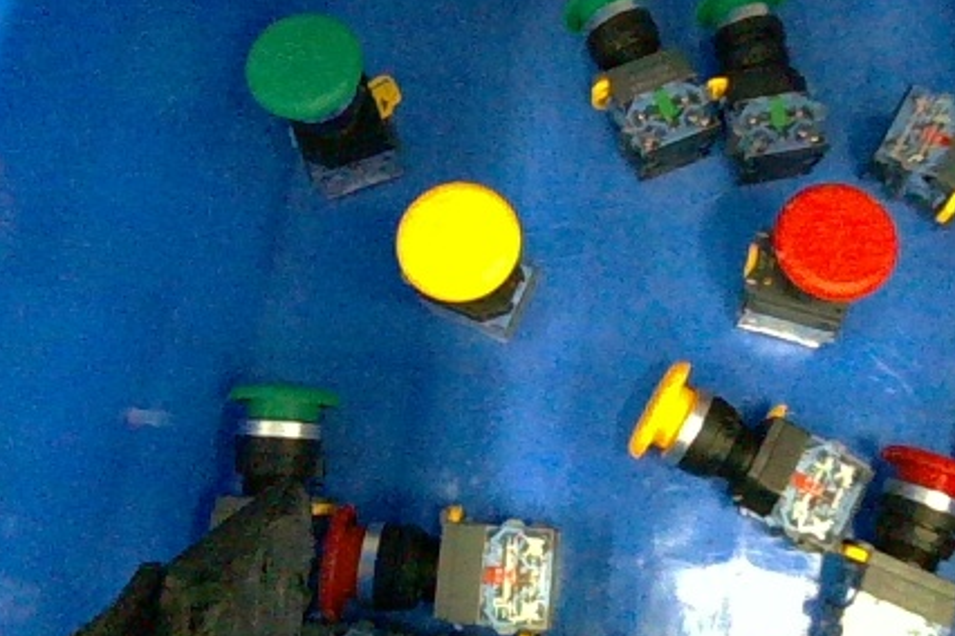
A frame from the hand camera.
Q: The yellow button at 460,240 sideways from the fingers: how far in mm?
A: 47 left
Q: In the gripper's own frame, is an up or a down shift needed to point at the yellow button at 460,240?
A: down
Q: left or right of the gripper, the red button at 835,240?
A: right
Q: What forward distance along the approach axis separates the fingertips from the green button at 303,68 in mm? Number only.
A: 209
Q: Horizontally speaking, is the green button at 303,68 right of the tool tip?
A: no
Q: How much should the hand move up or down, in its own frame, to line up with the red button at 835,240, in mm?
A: 48 down
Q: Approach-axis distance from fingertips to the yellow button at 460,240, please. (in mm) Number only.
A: 169
